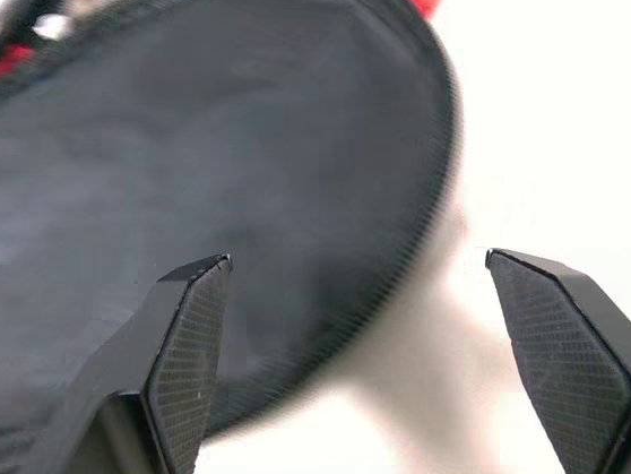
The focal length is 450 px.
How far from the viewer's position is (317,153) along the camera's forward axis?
0.16 m

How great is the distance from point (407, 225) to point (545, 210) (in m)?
0.04

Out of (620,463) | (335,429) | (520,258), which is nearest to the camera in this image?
(620,463)

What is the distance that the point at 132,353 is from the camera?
0.211 ft

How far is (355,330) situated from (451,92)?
0.09 meters

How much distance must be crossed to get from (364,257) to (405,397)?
42mm

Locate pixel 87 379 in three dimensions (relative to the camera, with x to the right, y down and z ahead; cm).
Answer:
(-3.1, 2.0, 6.1)

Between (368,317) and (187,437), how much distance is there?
73mm

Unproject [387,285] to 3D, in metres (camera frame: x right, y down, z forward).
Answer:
(0.022, 0.015, 0.137)

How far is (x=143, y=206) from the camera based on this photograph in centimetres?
16.8

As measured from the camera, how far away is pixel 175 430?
0.07m

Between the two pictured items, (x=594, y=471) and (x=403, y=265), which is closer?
(x=594, y=471)

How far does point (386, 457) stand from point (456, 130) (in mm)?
107

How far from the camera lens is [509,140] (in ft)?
0.50

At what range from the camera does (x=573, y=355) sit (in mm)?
72

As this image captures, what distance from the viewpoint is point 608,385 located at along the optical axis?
0.210 feet

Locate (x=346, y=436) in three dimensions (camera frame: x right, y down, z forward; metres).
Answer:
(0.009, 0.056, 0.125)

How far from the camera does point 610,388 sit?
6.4 centimetres

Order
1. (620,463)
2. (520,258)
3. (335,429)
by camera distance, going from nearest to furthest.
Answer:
(620,463) < (520,258) < (335,429)

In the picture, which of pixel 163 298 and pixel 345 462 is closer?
pixel 163 298

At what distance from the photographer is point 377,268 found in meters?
0.14

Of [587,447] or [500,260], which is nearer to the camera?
[587,447]
